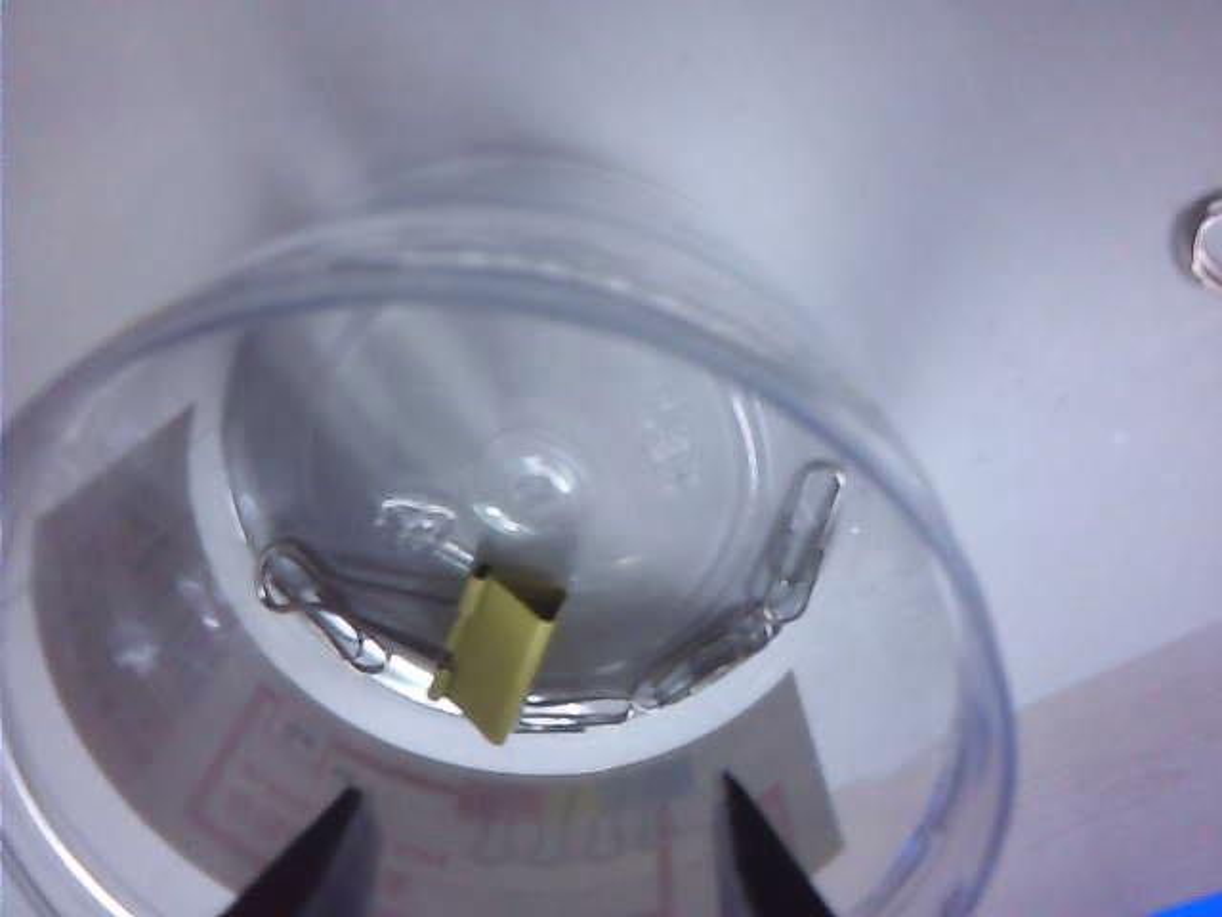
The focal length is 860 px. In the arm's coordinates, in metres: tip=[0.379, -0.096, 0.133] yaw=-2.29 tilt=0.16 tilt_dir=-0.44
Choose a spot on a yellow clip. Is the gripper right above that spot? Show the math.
Yellow clip: at (499, 639)
Spot straight below the gripper: (586, 583)
Error right in the image ≈ -0.013 m
Error up in the image ≈ -0.008 m
Image right, in the arm's axes = (cos(yaw), sin(yaw)) = (cos(-2.29), sin(-2.29)) = (-0.659, -0.752)
Image up, in the arm's axes = (-sin(yaw), cos(yaw)) = (0.752, -0.659)
Move = error right * image right + error up * image up = -0.013 * (-0.659, -0.752) + (-0.008) * (0.752, -0.659) = (0.003, 0.015) m
New position = tip + move = (0.379, -0.096) + (0.003, 0.015) = (0.382, -0.081) m
Length of the move = sqrt(0.003^2 + 0.015^2) = 0.015 m
Lined up (within 0.02 m)? 0.015 < 0.02, so yes
